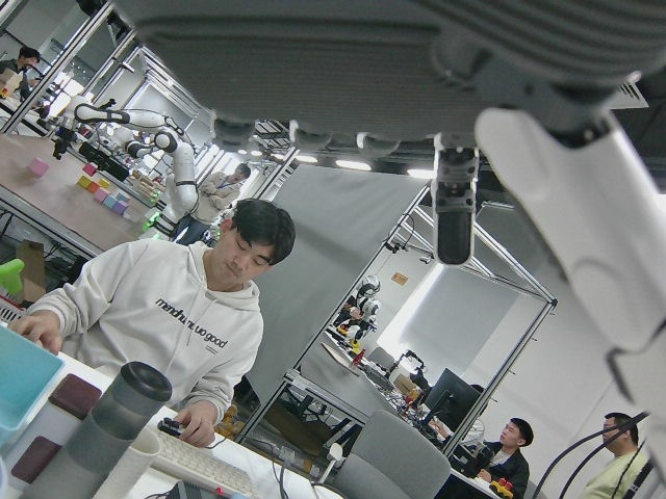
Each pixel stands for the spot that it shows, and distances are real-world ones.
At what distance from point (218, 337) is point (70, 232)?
1015 millimetres

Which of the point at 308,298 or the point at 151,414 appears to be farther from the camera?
the point at 308,298

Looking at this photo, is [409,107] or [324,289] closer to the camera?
[409,107]

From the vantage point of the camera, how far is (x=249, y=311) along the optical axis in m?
1.377

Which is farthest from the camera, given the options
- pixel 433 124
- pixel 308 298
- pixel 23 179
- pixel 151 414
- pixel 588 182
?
pixel 308 298

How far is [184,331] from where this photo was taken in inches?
49.84

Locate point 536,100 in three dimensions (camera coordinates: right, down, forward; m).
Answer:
(0.031, -0.023, 0.074)

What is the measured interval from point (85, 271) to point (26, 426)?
2.106 feet

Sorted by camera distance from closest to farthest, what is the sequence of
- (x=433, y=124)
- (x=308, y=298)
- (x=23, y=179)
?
1. (x=433, y=124)
2. (x=23, y=179)
3. (x=308, y=298)

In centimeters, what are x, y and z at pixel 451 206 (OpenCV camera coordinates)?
(4.7, -1.7, 19.6)

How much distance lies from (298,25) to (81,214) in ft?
8.280

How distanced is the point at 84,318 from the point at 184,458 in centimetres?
47.0

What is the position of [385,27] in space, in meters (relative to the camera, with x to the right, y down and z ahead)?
(0.008, -0.034, 0.074)

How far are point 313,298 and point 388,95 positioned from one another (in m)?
2.540

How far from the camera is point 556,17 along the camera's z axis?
0.063 metres

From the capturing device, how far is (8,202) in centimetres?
184.3

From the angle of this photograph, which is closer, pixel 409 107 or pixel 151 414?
pixel 409 107

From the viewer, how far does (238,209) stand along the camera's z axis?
1299 millimetres

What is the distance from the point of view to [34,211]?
1880 millimetres

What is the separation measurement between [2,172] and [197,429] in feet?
5.375

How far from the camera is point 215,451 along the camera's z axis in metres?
1.097

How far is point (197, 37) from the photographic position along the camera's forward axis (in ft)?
0.268

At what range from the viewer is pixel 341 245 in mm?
2716
